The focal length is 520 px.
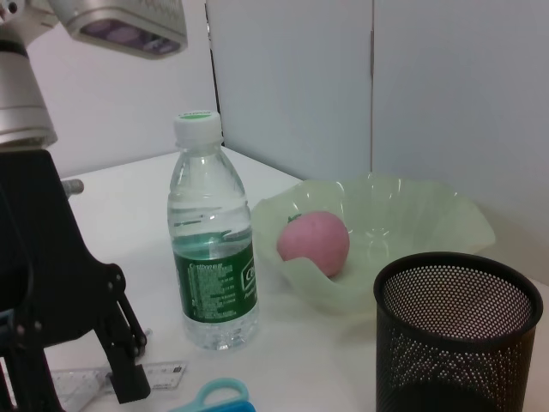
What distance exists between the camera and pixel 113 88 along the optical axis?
0.801 m

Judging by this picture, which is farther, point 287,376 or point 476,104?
point 476,104

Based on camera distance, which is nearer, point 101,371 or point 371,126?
point 101,371

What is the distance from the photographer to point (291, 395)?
0.352 metres

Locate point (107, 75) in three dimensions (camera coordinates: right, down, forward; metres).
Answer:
(-0.261, -0.198, 0.790)

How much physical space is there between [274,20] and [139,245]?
343mm

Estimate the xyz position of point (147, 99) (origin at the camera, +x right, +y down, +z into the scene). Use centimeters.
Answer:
(-21.3, -17.3, 83.5)

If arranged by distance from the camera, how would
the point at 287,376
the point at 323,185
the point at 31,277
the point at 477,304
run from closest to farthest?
the point at 31,277, the point at 477,304, the point at 287,376, the point at 323,185

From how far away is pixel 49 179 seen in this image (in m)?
0.270

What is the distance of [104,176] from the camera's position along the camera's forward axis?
0.798 meters

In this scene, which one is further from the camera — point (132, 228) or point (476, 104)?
point (132, 228)

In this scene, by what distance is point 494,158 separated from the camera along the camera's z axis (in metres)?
0.460

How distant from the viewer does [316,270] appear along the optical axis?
1.272 ft

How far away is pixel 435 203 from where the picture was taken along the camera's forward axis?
50.9 centimetres

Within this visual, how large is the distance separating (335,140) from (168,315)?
1.026 feet

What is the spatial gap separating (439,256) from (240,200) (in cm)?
14.2

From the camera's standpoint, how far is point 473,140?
0.473 meters

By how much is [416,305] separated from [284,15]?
1.544 feet

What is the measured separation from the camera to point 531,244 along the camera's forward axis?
453mm

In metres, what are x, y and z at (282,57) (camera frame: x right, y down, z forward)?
(0.003, -0.201, 0.696)

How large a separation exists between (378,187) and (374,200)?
0.015 metres

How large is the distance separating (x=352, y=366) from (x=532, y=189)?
8.41 inches

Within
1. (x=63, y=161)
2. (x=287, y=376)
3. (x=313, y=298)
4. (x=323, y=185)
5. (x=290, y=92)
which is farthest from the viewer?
(x=63, y=161)
